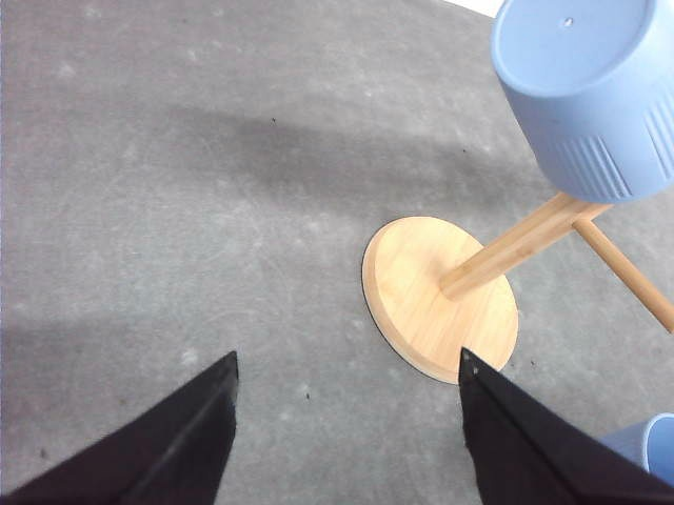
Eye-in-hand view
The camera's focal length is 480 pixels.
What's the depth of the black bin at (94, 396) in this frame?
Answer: The camera can't see the black bin from here.
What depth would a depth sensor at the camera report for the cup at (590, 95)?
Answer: 17.5 cm
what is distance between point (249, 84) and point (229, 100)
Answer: 3.2 cm
